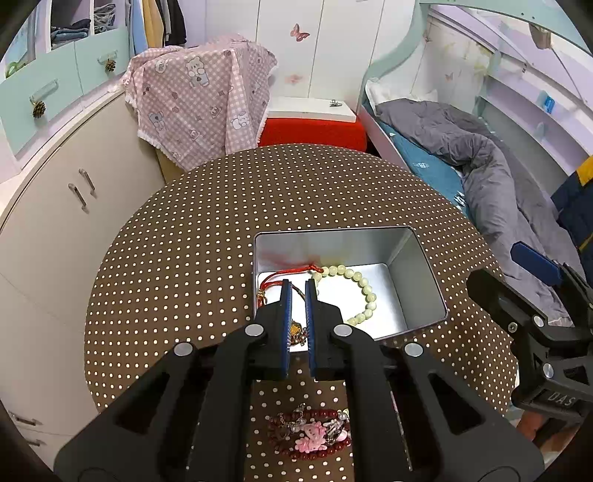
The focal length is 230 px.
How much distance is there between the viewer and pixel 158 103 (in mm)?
706

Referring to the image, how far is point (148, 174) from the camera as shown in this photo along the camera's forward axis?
88.4 centimetres

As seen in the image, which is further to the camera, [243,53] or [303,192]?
[243,53]

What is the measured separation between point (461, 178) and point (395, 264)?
1.037 m

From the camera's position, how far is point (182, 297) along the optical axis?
198 mm

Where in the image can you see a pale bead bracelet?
[357,279]

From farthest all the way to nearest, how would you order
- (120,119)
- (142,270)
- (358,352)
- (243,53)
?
(243,53), (120,119), (142,270), (358,352)

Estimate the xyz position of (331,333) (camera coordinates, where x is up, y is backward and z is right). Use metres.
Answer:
(-0.037, -0.077, 0.012)

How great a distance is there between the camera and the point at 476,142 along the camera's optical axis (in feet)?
2.527

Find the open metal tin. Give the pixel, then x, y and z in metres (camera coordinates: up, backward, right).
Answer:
(419,274), at (-0.039, -0.178, 0.106)

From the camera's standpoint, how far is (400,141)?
3.435 ft

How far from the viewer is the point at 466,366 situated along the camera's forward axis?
163 millimetres

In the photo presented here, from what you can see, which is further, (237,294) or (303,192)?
(303,192)

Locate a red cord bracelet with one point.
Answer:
[289,273]

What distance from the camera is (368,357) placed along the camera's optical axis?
0.205 feet

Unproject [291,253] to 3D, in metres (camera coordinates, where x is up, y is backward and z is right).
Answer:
(-0.020, -0.200, -0.005)

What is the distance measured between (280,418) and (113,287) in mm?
217

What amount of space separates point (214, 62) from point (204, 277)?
0.808 m

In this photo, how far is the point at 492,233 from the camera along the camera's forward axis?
54.1cm

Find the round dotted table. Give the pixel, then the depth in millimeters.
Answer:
(185, 260), 225 millimeters

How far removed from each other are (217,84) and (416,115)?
1.097 meters
